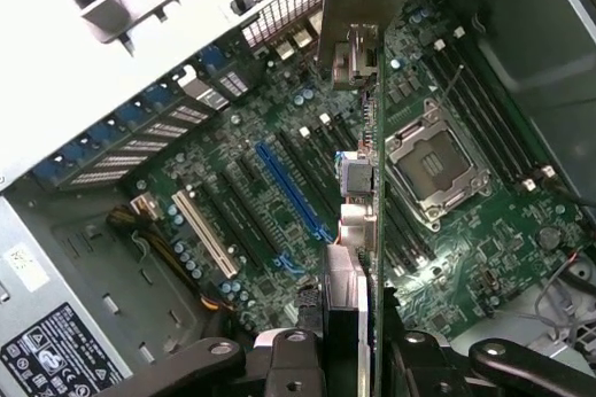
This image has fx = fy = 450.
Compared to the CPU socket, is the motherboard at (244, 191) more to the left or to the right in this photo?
left
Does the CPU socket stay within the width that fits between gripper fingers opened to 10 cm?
yes
